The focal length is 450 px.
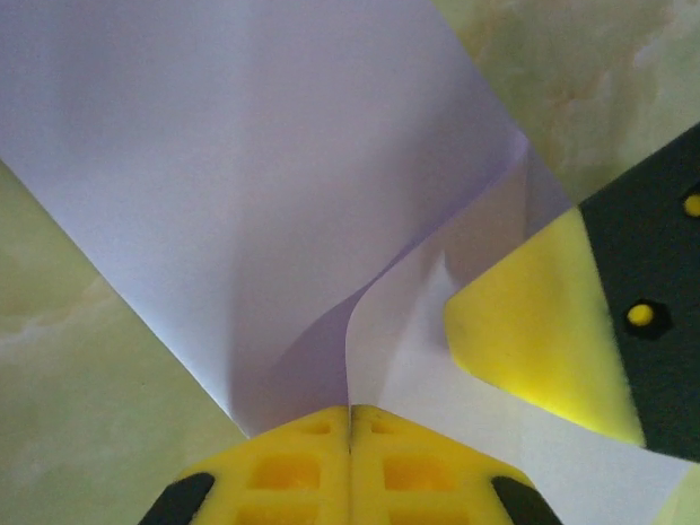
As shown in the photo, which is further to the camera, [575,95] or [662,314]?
[575,95]

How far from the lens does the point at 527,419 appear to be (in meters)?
0.110

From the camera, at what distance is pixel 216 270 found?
0.297 feet

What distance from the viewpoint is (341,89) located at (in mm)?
102

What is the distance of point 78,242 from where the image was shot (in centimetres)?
8.3

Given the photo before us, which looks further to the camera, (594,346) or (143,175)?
(143,175)

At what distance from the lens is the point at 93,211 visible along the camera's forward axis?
0.084 meters

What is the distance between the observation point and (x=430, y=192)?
107mm

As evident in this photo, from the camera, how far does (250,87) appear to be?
0.313 ft

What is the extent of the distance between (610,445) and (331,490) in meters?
0.093

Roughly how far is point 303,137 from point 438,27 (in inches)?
1.86

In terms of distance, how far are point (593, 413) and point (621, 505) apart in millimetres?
75

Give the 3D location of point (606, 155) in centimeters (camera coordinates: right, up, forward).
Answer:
(7.3, 3.0, 12.5)

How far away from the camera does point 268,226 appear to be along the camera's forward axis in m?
0.094

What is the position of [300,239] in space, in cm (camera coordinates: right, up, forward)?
(-1.1, 0.5, 9.6)

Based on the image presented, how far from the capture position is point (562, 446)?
113mm

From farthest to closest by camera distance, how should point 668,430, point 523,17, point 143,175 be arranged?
point 523,17 > point 143,175 > point 668,430

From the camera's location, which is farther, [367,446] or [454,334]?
[454,334]

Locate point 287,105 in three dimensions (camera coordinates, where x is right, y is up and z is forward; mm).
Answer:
(-14, 35, 98)

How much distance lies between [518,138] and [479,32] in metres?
0.029

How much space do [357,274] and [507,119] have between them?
0.058 meters

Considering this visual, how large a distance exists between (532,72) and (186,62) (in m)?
0.088

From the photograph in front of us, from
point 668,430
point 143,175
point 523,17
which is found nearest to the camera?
point 668,430
